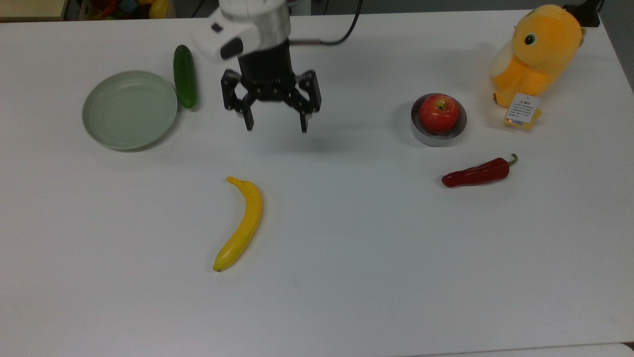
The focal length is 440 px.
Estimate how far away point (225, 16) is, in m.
0.56
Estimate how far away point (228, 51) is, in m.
0.55
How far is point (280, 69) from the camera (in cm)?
61.5
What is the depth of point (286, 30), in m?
0.58
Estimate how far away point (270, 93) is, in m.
0.66
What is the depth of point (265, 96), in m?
0.67
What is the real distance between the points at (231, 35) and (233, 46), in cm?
1.5
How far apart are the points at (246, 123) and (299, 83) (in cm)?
12.1
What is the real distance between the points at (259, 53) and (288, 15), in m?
0.06
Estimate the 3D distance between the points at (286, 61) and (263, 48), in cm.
3.7
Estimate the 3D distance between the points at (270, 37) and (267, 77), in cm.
6.2
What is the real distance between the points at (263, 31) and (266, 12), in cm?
2.5
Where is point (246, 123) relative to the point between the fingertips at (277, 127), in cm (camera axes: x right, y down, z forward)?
-4.9, -0.5, -1.2
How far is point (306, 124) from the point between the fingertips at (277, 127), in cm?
5.3
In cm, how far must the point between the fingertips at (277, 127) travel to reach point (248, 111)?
5.3
